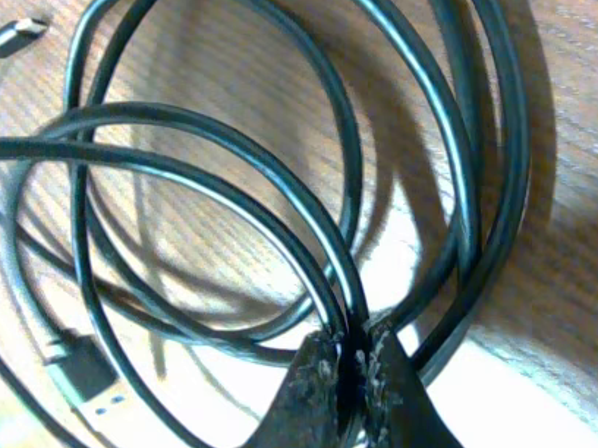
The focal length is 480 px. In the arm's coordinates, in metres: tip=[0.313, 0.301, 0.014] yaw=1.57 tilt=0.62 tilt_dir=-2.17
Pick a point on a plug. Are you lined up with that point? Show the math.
Plug: at (19, 32)
Spot straight below the gripper: (389, 337)
Gap right in the picture ≈ -0.151 m
Gap up in the picture ≈ 0.091 m
Picture right, in the arm's axes = (cos(yaw), sin(yaw)) = (cos(1.57), sin(1.57)) = (0.001, 1.000)
Picture up, in the arm's axes = (-sin(yaw), cos(yaw)) = (-1.000, 0.001)
Move = gap right × picture right + gap up × picture up = -0.151 × (0.001, 1.000) + 0.091 × (-1.000, 0.001) = (-0.091, -0.151) m
New position = tip + move = (0.313, 0.301) + (-0.091, -0.151) = (0.222, 0.150) m
Distance to move = √((-0.091)² + (-0.151)²) = 0.176 m
Lined up (within 0.02 m)? 0.176 ≥ 0.02, so no
